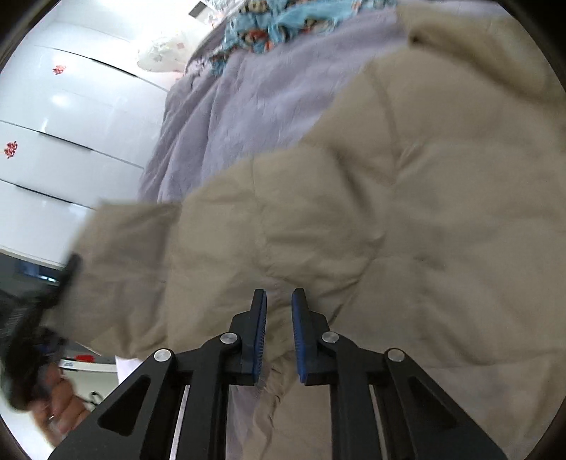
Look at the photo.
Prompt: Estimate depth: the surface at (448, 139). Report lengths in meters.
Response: 0.080 m.

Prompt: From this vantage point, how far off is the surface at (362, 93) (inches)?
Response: 4.7 in.

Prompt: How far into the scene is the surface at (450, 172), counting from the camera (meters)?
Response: 0.080 m.

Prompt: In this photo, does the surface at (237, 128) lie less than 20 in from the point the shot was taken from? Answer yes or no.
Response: Yes.

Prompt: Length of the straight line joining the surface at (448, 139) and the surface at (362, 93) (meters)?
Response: 0.070 m.

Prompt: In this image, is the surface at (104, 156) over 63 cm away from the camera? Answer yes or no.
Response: Yes.

